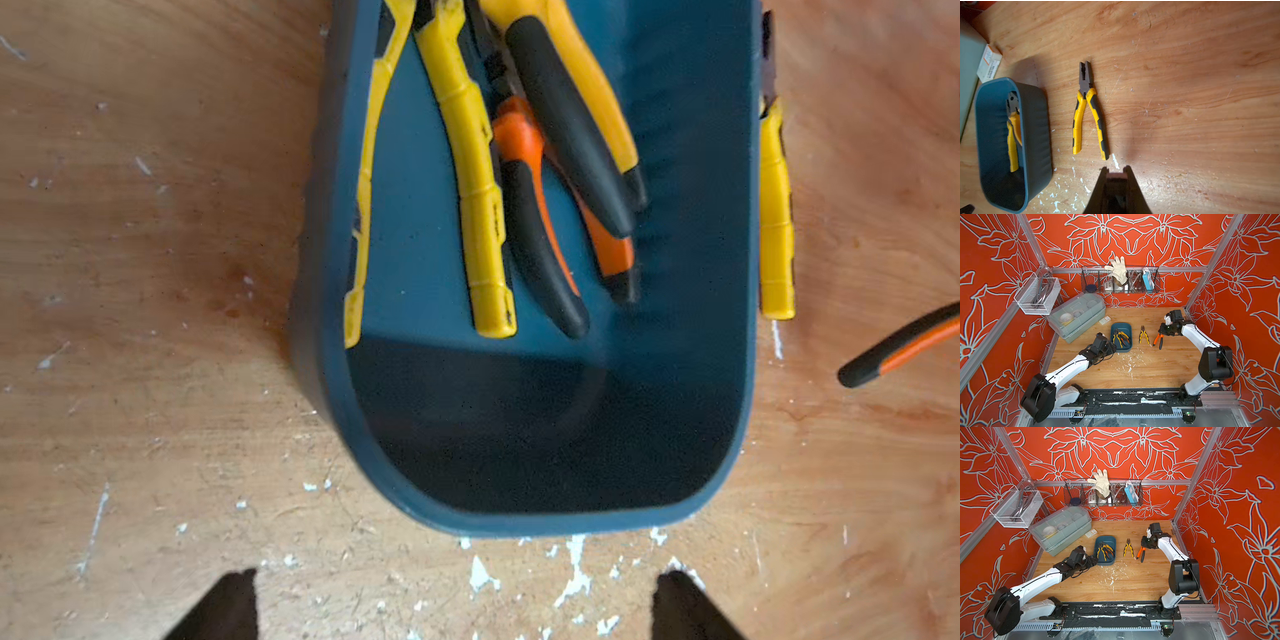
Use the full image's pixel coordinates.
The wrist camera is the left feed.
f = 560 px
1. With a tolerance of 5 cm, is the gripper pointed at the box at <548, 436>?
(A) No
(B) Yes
(A) No
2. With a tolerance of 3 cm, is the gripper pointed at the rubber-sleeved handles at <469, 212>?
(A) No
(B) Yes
(B) Yes
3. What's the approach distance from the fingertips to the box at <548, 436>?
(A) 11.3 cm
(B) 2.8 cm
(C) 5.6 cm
(A) 11.3 cm
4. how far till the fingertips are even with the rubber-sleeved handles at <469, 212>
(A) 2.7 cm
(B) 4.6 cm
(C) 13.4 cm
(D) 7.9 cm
(C) 13.4 cm
